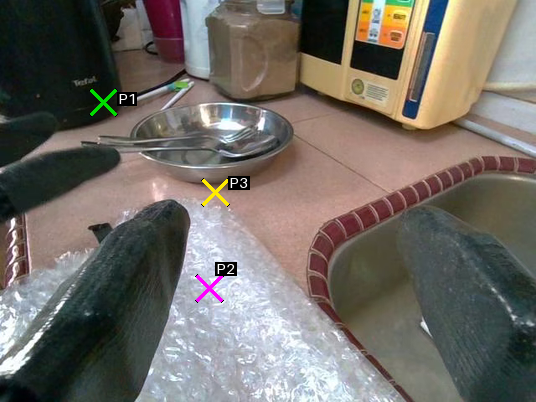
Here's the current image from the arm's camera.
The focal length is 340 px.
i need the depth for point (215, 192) 30.5 cm
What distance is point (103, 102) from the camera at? 41.8 cm
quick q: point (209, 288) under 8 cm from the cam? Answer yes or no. No
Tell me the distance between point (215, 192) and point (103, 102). 22.7 cm
